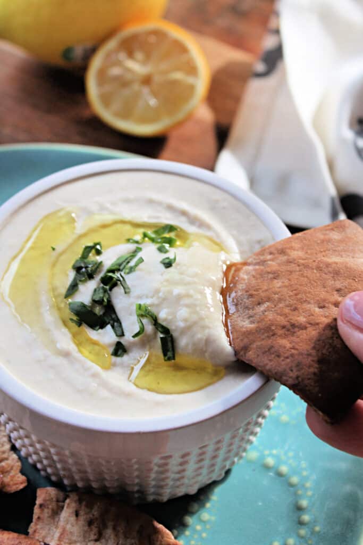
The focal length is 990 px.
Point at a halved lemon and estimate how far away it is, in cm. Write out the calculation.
Pixel: (146, 78)
Opposite edges: (90, 105), (202, 51)
Size in pixels = √((202 − 90)² + (105 − 51)²) = 124 px
Physical size ≈ 5.5 cm
Depth = focal length × physical size / size in pixels = 990 × 5.5 / 124 = 43.9 cm
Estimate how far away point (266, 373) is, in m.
0.275
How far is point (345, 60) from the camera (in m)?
0.461
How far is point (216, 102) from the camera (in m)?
0.473
